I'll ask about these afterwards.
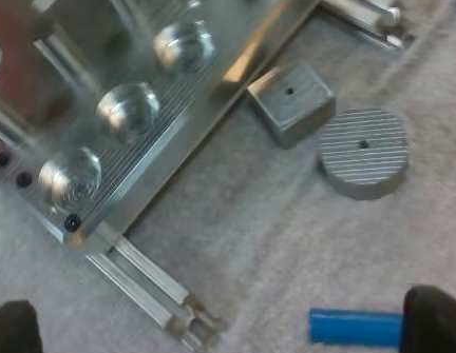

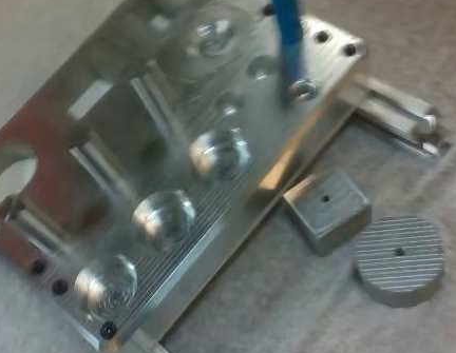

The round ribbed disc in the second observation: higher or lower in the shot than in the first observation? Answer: Lower.
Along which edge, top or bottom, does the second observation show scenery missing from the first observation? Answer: Top.
